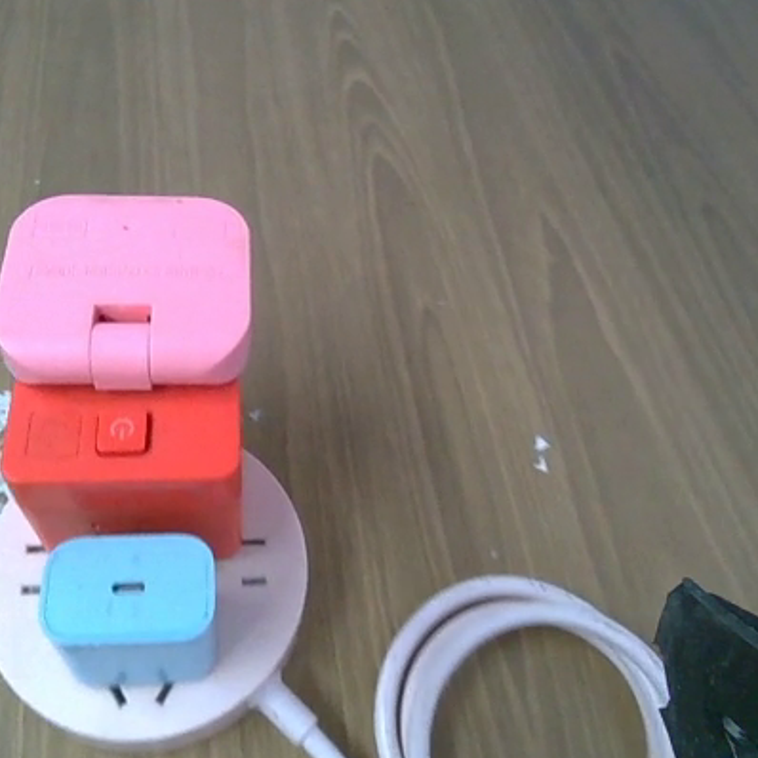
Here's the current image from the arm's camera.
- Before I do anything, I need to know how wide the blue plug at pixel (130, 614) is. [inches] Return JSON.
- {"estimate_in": 1.6}
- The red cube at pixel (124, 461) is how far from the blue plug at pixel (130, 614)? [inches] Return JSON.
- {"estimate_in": 1.5}
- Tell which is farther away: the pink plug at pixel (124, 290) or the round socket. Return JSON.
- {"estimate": "round socket"}
